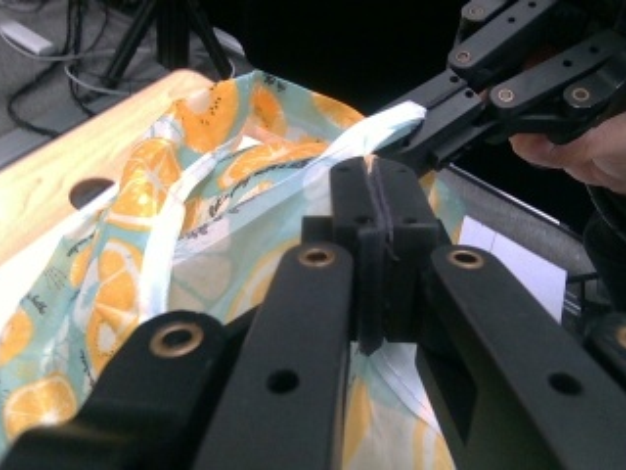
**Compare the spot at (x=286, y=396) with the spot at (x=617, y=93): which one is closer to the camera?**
It looks like the spot at (x=286, y=396) is nearer.

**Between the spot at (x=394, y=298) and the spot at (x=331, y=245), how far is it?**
They're about 19 mm apart.

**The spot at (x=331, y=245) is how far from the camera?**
It's 86 mm away.

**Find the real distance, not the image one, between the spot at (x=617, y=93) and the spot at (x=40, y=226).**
About 458 mm.

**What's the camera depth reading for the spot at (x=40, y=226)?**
Close to 416 mm.

